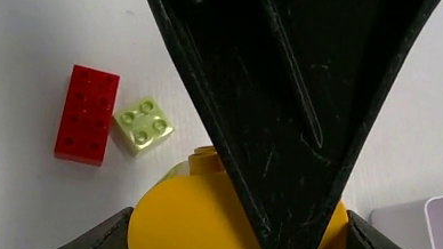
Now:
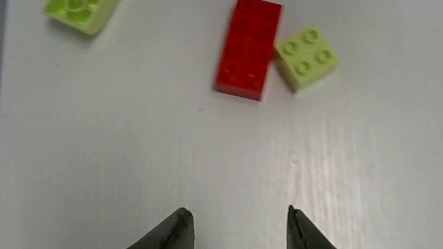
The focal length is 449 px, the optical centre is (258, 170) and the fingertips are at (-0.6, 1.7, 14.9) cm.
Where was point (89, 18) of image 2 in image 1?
out of view
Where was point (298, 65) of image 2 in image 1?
[136, 133]
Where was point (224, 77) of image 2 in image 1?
[62, 144]
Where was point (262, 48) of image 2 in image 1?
[100, 117]
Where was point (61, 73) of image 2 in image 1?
out of view
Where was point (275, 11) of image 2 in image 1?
[113, 82]
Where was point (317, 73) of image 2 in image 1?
[154, 140]
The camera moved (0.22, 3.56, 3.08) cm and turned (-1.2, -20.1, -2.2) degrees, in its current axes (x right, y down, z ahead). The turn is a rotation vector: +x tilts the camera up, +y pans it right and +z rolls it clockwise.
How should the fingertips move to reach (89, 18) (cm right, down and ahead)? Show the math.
Match in image 1: out of view, so can't triangulate
Depth by eye: about 28.7 cm
Right of the camera = (x - centre x) * depth / focal length = (89 - 258) * 28.7 / 449 = -10.8 cm
Down from the camera = (y - centre y) * depth / focal length = (18 - 170) * 28.7 / 449 = -9.7 cm
From the fingertips = (right, down, depth) - fingertips = (-10.8, -9.7, 28.7) - (-0.6, 1.7, 14.9) = (-10.2, -11.4, 13.8) cm
Would the fingertips close on that exact spot? no
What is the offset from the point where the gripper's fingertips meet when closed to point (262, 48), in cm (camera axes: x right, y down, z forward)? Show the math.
Match in image 1: (100, 117)
Lens distortion: small
With the camera's turn undone = (100, 117) rotated by (1.2, 20.1, 2.2) degrees = (266, 108)
Disparity in y = 108 - 48 = 60 px
Pixels from centre = 108 - 170 = -62 px
Depth = (focal length * move down - pixels from centre * move ahead) / disparity = (449 * 3.56 - (-62) * 3.08) / 60 = (1598.44 - (-190.96)) / 60 = 1789.4 / 60 = 29.8 cm
Right of the camera = (x - centre x) * depth / focal length = (262 - 258) * 29.8 / 449 = 0.3 cm
Down from the camera = (y - centre y) * depth / focal length = (48 - 170) * 29.8 / 449 = -8.1 cm
From the fingertips = (right, down, depth) - fingertips = (0.3, -8.1, 29.8) - (-0.6, 1.7, 14.9) = (0.9, -9.8, 14.9) cm
Would the fingertips close on that exact spot? no
